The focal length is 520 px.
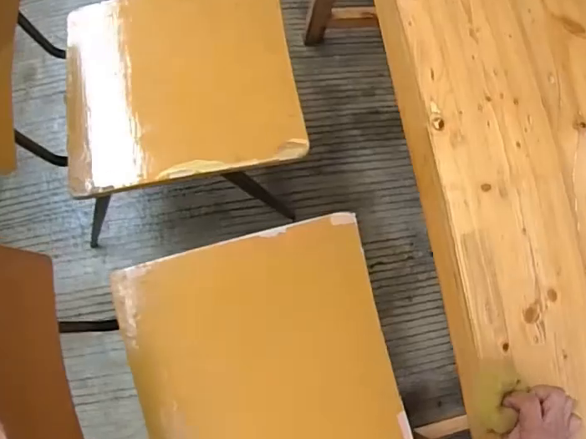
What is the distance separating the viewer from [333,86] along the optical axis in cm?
148.1

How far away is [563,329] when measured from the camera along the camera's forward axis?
1.867 ft

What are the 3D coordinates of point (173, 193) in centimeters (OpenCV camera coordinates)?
(-31.7, -7.1, 133.2)

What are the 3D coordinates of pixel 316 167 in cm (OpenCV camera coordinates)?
(6.0, -13.8, 137.4)

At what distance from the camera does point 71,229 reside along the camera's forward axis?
1.276 metres

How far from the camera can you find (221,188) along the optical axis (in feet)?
4.319

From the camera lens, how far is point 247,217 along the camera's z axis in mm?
1274

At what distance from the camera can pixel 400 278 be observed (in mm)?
1339

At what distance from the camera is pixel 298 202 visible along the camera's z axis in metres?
1.314

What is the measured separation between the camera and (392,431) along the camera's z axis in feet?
2.632

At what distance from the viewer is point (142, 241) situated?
50.40 inches

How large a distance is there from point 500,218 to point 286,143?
0.425 m

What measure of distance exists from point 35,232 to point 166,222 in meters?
0.371

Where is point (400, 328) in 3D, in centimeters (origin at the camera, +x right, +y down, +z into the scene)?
(28.0, 28.8, 131.7)
